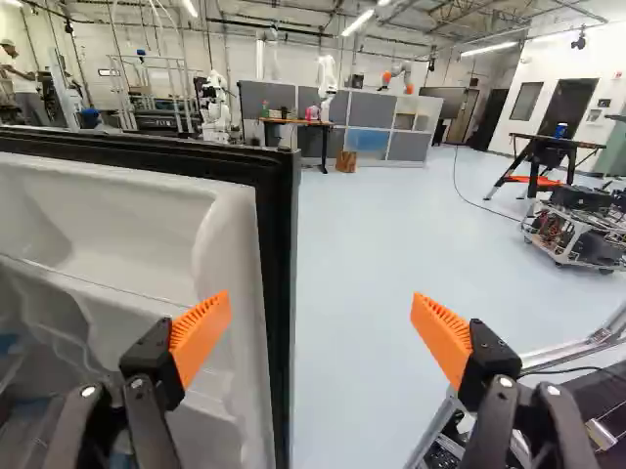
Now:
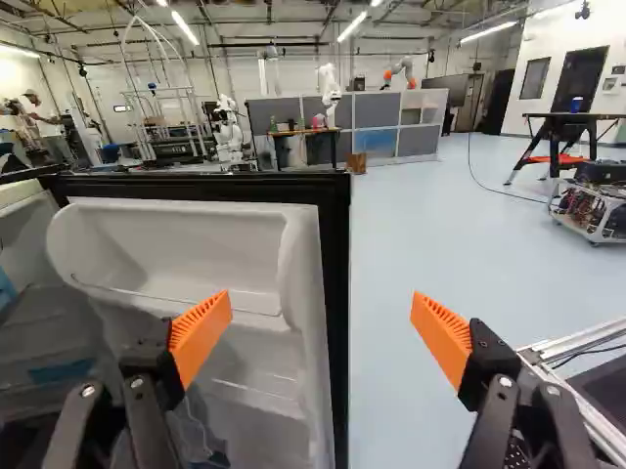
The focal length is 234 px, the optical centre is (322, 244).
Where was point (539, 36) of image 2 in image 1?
[535, 60]
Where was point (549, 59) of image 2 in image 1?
[541, 83]
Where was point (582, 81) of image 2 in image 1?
[569, 109]
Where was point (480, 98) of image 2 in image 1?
[473, 113]
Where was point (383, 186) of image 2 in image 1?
[370, 187]
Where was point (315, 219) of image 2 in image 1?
[252, 201]
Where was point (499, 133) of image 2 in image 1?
[486, 149]
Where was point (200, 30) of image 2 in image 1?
[200, 1]
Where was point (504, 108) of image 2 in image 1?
[494, 126]
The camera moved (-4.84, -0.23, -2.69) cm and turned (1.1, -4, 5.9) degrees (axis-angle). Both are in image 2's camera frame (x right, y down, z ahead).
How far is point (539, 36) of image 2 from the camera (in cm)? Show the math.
In image 1: (535, 60)
Lens distortion: too large to triangulate
Depth by eye ≈ 595.8 cm
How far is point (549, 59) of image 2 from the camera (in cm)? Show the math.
In image 1: (541, 83)
Lens distortion: too large to triangulate
Depth by eye ≈ 585.1 cm
